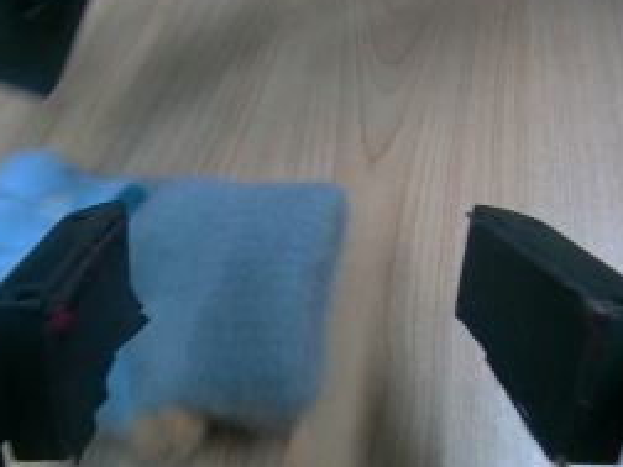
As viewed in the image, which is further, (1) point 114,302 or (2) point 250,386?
(2) point 250,386

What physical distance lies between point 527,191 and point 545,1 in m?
0.090

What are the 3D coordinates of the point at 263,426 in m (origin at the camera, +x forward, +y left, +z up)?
(0.131, 0.012, -0.047)

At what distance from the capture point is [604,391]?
0.075m

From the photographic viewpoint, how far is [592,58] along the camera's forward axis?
192mm

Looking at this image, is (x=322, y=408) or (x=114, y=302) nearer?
(x=114, y=302)

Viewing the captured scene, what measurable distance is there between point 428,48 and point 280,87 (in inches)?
2.23

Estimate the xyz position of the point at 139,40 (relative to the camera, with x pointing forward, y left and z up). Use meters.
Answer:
(0.228, 0.076, 0.085)

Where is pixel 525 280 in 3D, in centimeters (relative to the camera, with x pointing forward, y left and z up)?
(8.5, -3.2, -0.7)

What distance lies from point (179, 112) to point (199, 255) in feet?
0.261

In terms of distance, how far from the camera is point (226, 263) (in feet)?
0.462

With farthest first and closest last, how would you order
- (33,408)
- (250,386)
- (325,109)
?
(325,109) > (250,386) > (33,408)

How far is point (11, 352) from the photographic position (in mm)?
64

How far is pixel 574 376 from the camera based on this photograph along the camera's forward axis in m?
0.075

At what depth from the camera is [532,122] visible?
0.179 metres

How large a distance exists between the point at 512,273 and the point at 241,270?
0.071 m

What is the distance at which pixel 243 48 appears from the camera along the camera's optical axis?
0.216 metres

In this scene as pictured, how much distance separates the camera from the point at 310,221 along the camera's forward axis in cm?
14.2

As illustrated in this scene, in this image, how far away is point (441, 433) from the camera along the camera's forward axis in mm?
131

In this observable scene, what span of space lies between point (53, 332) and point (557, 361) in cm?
6.8

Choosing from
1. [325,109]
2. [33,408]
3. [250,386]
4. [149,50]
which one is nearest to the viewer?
[33,408]

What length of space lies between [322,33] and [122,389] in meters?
0.155
